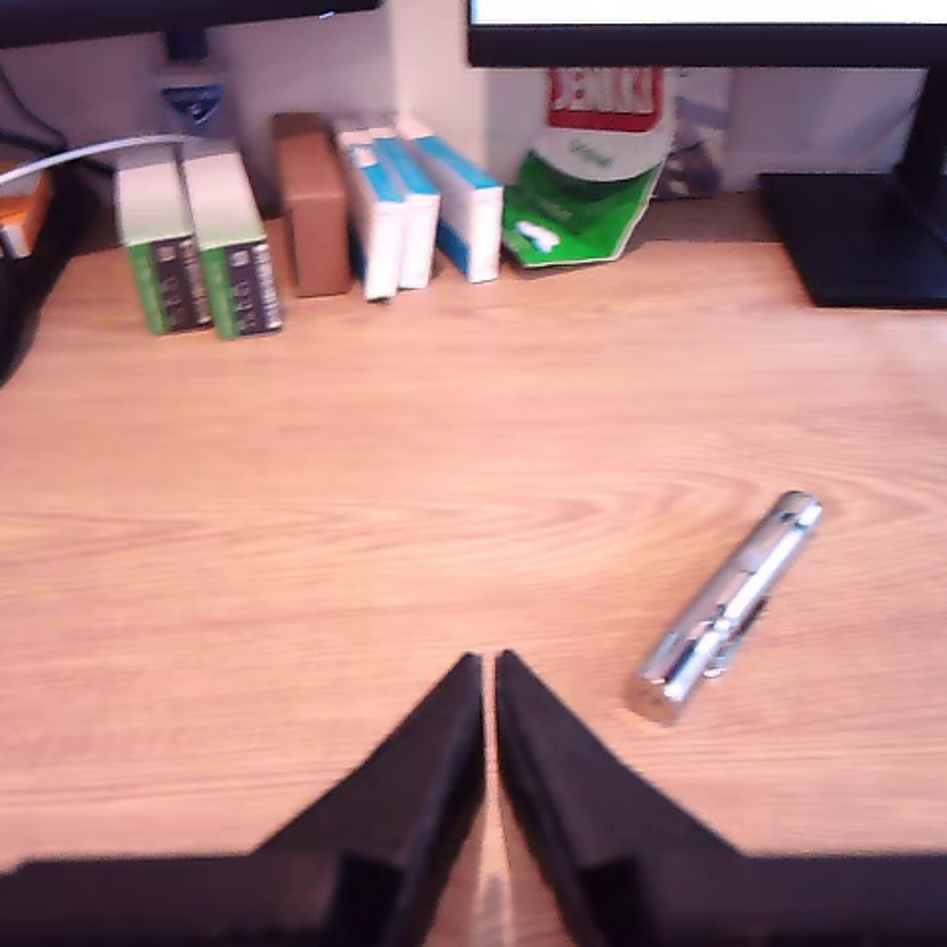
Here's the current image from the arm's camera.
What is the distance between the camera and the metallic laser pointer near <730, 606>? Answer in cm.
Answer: 28.4cm
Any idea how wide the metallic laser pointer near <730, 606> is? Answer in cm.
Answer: 1.8cm
